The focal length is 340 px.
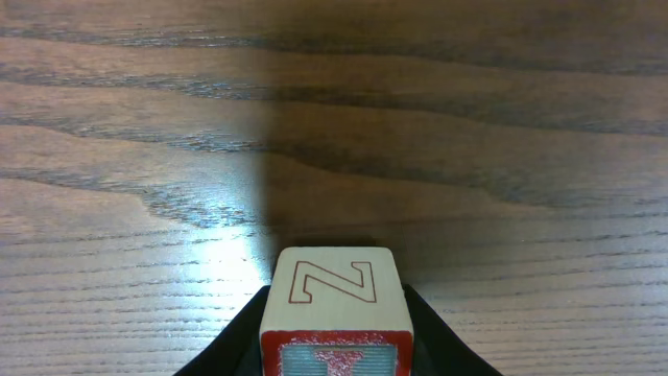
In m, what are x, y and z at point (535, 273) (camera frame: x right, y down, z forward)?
(0.059, 0.025, 0.097)

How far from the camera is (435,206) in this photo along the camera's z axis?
91 millimetres

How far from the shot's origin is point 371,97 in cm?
8.2

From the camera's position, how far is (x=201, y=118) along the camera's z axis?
3.32 inches

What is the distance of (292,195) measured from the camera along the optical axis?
9.1cm

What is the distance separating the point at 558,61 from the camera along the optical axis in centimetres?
7.9

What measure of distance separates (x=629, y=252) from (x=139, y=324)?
0.481 feet

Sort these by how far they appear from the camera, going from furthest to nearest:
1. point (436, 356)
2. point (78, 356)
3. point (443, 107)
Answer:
point (78, 356)
point (443, 107)
point (436, 356)

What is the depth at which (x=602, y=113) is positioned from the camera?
0.270 ft

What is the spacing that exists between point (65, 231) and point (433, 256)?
10.5cm

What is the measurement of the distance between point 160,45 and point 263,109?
0.028 metres

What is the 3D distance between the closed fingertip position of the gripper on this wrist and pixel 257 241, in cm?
2.8

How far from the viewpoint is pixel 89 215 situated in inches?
3.68

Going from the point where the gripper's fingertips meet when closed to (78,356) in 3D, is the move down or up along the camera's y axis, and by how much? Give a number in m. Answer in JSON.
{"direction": "down", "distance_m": 0.021}

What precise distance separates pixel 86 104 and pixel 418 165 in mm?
85

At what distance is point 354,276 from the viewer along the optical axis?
81 mm

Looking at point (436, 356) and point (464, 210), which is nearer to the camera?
point (436, 356)

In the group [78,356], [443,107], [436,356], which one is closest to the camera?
[436,356]

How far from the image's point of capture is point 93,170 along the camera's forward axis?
8.9 centimetres

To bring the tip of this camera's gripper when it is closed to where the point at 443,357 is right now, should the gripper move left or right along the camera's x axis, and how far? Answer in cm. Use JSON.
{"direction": "right", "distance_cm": 2.0}

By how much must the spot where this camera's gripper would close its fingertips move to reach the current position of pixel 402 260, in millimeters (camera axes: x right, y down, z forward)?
(21, -14, 2)

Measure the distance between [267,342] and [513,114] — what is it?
77mm

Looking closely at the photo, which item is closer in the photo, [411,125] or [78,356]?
[411,125]

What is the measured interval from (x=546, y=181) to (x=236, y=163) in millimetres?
81

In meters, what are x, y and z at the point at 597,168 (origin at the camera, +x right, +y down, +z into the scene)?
(0.069, -0.005, 0.087)

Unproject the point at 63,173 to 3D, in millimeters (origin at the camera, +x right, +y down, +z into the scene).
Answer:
(-72, -3, 90)

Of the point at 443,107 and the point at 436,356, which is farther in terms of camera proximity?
the point at 443,107
